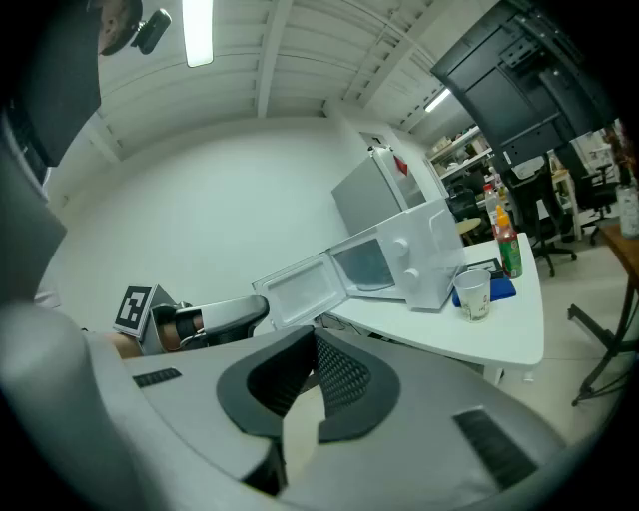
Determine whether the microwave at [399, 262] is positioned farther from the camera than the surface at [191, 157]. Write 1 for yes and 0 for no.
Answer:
0
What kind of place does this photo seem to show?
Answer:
An indoor workspace or lab
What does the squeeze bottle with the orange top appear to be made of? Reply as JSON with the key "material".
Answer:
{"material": "plastic"}
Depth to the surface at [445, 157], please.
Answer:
2.30 m
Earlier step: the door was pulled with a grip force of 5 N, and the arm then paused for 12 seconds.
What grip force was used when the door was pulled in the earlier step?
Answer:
5 N
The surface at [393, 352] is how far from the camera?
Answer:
0.07 m
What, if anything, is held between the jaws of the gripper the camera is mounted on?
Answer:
Nothing, as far as can be seen
